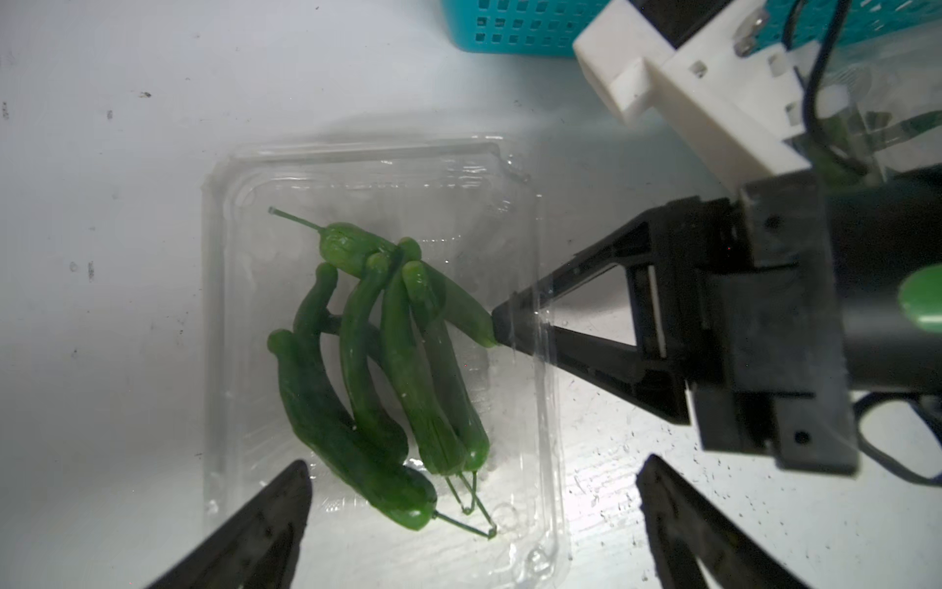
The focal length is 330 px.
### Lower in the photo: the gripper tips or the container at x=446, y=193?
In the photo, the gripper tips appear lower than the container at x=446, y=193.

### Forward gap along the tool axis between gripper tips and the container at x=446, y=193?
About 147 millimeters along the axis.

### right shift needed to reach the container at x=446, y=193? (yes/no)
no

